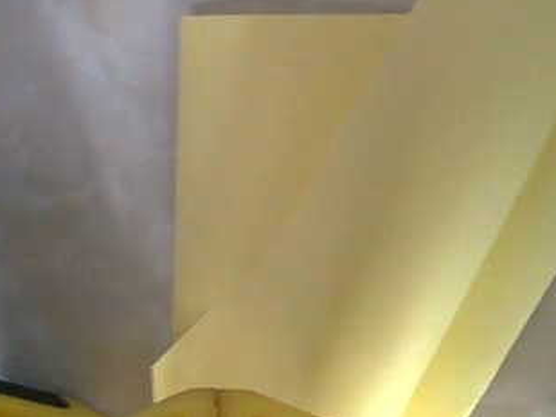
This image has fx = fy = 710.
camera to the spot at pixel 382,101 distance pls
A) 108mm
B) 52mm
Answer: A)
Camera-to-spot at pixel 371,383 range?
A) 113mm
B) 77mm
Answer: A)
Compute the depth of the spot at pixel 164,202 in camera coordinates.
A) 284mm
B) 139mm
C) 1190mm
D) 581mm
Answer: B)
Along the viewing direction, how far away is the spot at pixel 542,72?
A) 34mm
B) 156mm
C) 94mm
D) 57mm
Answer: C)
